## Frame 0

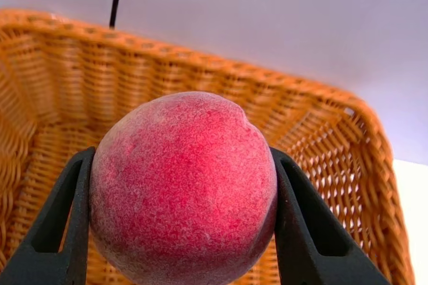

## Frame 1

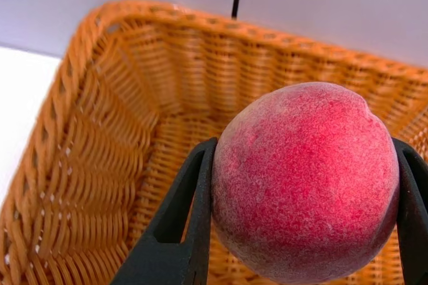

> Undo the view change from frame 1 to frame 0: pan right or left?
Left
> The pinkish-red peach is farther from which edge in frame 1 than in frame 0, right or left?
Left
